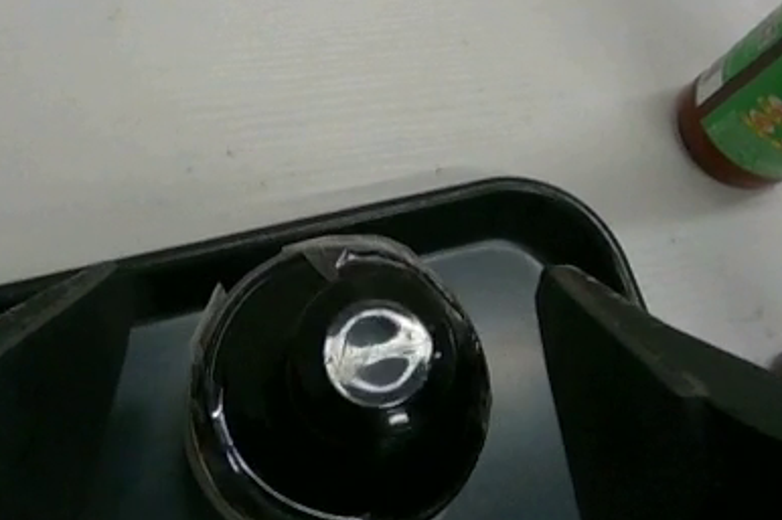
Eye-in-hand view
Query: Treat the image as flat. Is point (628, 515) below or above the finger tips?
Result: below
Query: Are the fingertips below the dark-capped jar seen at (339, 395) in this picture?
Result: no
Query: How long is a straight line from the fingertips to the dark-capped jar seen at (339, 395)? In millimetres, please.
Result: ~37 millimeters
